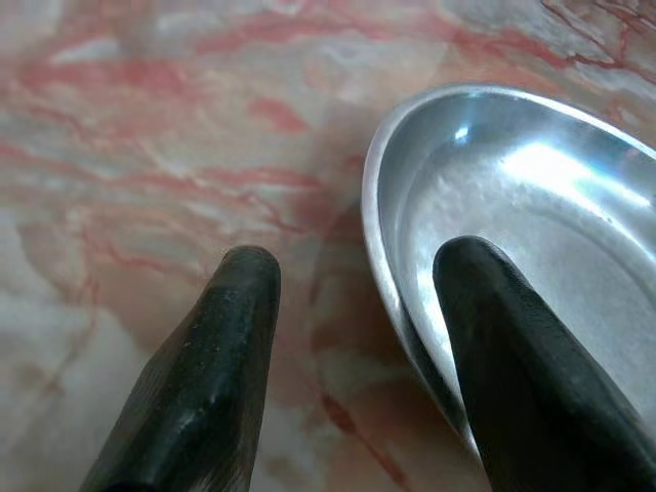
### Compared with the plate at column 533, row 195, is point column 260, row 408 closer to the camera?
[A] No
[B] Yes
[B] Yes

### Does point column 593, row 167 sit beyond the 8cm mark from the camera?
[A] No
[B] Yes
[B] Yes

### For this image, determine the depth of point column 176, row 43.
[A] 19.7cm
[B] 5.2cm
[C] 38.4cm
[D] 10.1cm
[A] 19.7cm

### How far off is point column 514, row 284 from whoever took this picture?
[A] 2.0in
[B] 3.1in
[B] 3.1in

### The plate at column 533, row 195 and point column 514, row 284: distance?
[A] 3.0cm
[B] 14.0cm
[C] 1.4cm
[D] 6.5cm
[B] 14.0cm

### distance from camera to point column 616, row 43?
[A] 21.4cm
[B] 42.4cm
[B] 42.4cm

